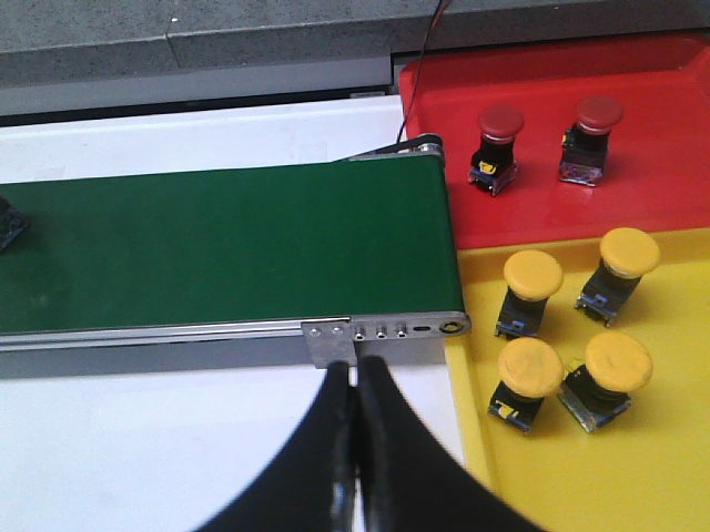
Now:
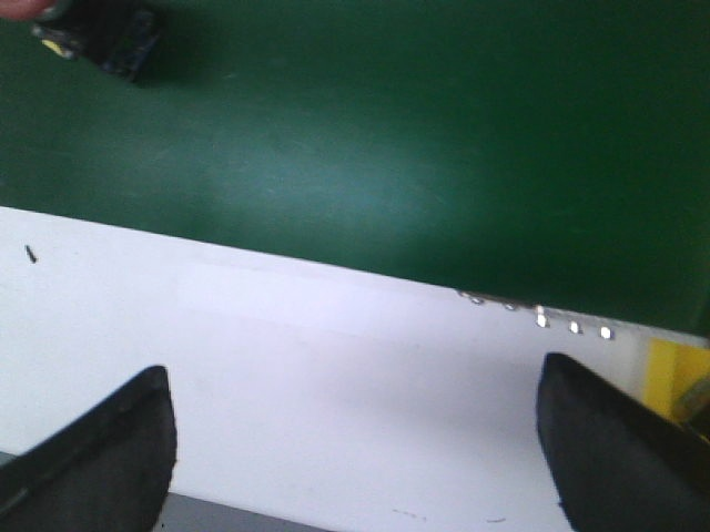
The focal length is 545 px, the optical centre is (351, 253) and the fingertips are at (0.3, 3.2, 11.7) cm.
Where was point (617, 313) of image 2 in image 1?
[400, 308]
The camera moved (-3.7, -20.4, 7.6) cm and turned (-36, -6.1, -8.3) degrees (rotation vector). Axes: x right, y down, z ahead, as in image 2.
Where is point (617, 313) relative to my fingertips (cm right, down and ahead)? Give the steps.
In image 1: (400, 308)
Lens distortion: small
With the camera's turn undone = (400, 308) rotated by (36, 6.1, 8.3) degrees = (491, -52)
Parallax in y = -52 - 313 = -365 px
Pixels from centre = -52 - 253 = -305 px
Depth = (focal length * move down - pixels from centre * move ahead) / parallax = (545 * (-20.4) - (-305) * 7.6) / (-365) = (-11118 - (-2318)) / (-365) = -8800 / (-365) = 24.1 cm
Right of the camera ~ 11.6 cm
Down from the camera ~ 2.6 cm
Offset = (right, down, depth) - fingertips = (11.6, 2.6, 24.1) - (0.3, 3.2, 11.7) = (11.3, -0.6, 12.4) cm
Between the fingers? no
